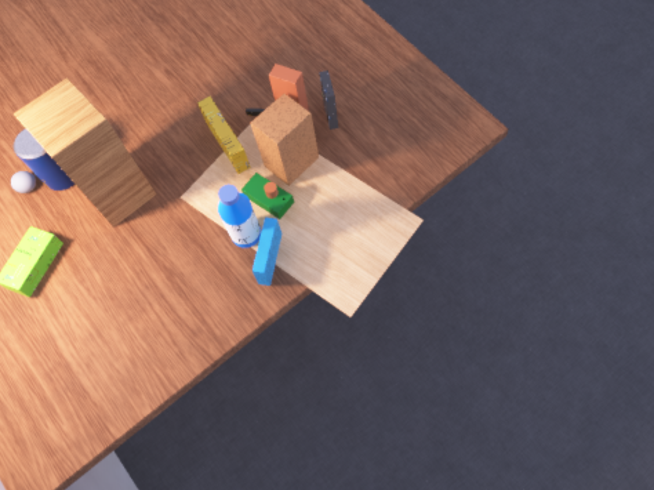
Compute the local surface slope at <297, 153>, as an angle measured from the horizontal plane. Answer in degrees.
90
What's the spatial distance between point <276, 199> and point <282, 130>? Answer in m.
0.138
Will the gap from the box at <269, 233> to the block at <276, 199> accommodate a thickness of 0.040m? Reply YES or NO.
NO
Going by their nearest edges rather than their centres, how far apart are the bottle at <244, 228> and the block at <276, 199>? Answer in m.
0.028
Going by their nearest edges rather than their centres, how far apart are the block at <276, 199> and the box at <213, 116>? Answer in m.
0.029
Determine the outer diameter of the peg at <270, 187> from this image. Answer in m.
0.021
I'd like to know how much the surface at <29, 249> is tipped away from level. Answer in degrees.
0
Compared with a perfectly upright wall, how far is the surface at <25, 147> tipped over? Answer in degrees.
89
